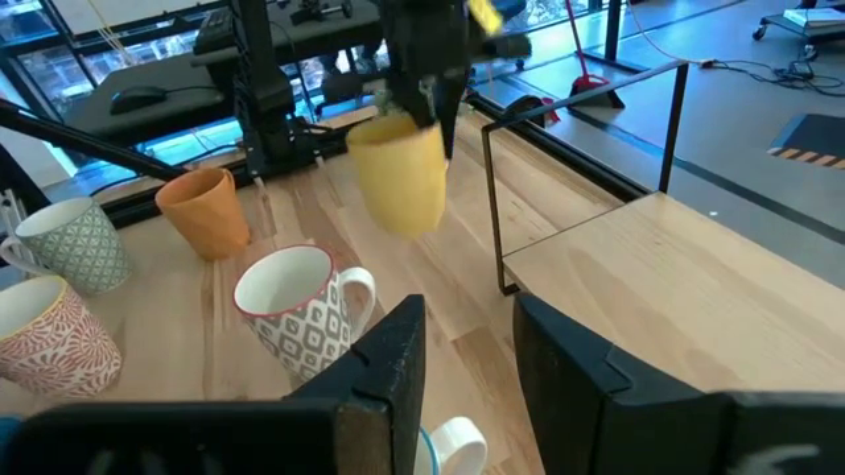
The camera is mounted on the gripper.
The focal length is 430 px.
Input: If paint floods the photo upward from the bottom, does the yellow-lined mug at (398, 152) stay clear of it longer than the pale handle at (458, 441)?
Output: yes
Input: If the robot must leave behind whichever item appears nearer the top of the photo, which of the pale handle or the yellow-lined mug does it take?
Output: the pale handle
Input: Would the pale handle need a longer hook than the yellow-lined mug to pull it in to the camera?
Output: no
